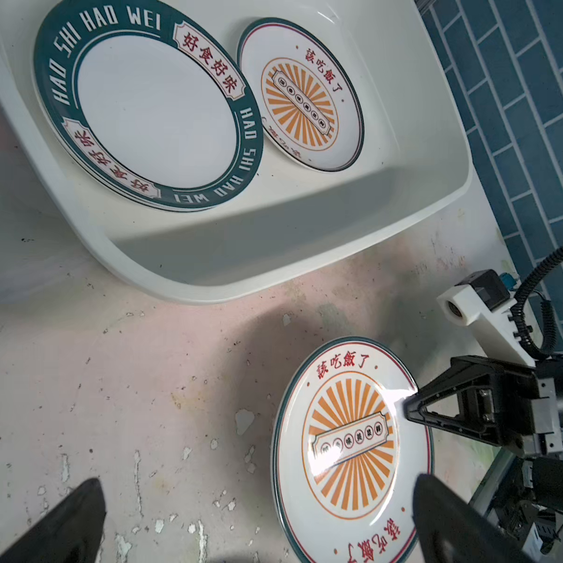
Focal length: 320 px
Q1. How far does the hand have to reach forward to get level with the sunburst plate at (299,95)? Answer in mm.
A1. 356 millimeters

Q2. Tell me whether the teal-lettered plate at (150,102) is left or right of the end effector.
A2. left

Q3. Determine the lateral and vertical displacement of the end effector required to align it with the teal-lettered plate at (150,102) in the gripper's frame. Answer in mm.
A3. 91 millimeters to the left; 108 millimeters up

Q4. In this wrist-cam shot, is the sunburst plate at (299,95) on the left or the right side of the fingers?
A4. right

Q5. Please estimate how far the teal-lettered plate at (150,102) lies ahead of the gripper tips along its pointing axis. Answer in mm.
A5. 242 millimeters

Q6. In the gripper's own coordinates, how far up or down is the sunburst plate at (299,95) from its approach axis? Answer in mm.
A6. 122 millimeters up

